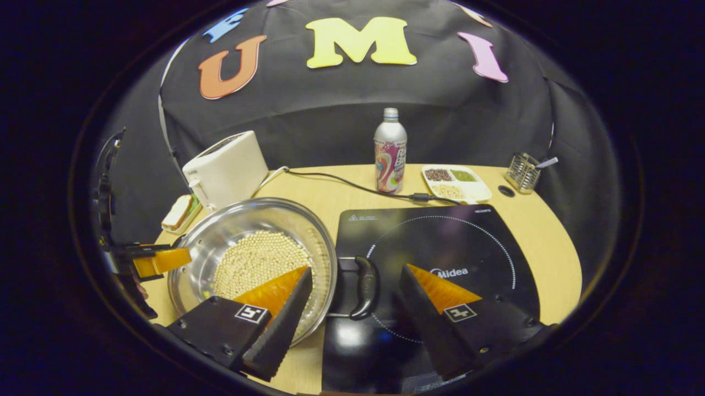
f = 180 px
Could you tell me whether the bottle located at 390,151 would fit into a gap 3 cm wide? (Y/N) N
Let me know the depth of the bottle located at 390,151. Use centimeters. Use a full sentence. Seen from the camera, the bottle located at 390,151 lies at a depth of 31.7 cm.
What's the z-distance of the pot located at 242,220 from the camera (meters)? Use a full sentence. The distance from the camera to the pot located at 242,220 is 0.260 m.
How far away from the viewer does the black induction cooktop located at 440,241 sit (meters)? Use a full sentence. Seen from the camera, the black induction cooktop located at 440,241 lies at a depth of 0.215 m.
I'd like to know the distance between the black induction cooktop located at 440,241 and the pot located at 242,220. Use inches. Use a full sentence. The distance from the black induction cooktop located at 440,241 to the pot located at 242,220 is 12.4 in.
